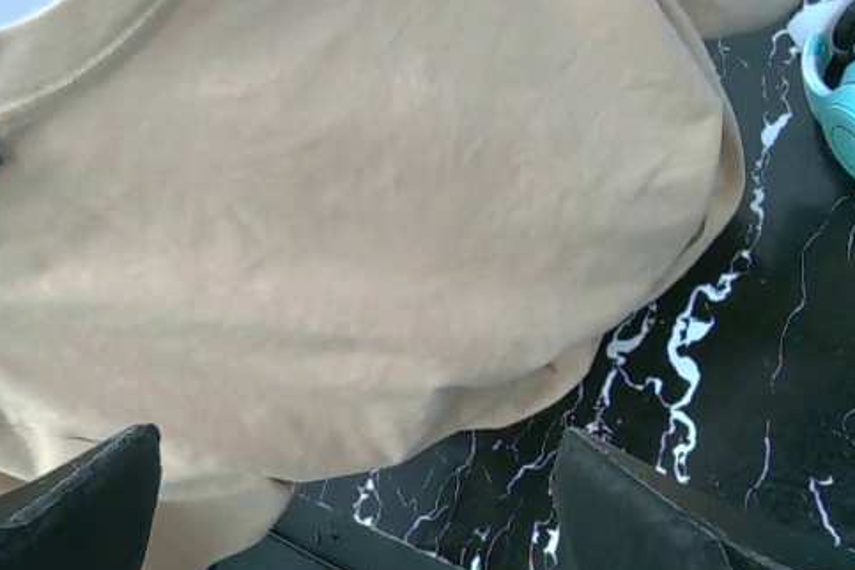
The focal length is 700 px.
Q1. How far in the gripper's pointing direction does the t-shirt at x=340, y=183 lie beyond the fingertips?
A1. 0.14 m.

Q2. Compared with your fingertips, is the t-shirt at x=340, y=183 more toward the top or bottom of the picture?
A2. Top.

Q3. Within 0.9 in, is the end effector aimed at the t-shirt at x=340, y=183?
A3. no

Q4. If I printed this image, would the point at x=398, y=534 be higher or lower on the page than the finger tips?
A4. Lower.

